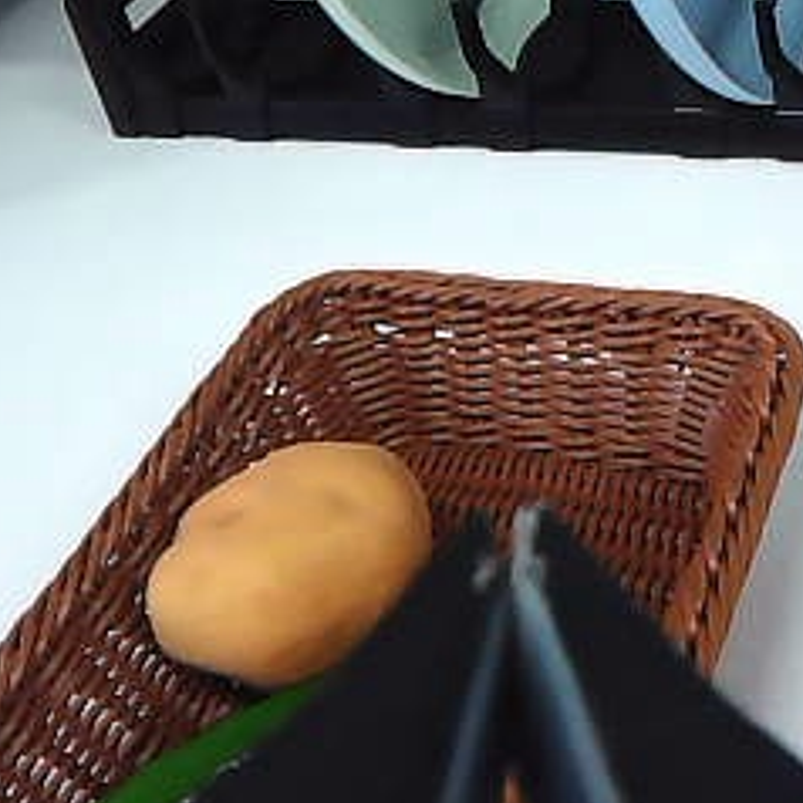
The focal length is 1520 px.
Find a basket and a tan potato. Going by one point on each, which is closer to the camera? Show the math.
Basket: pixel (639, 413), depth ≈ 49.4 cm
Tan potato: pixel (301, 548), depth ≈ 41.8 cm
Depths: 41.8 < 49.4
Closer: tan potato
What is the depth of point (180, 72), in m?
0.755
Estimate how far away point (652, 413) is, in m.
0.493
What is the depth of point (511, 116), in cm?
68.0
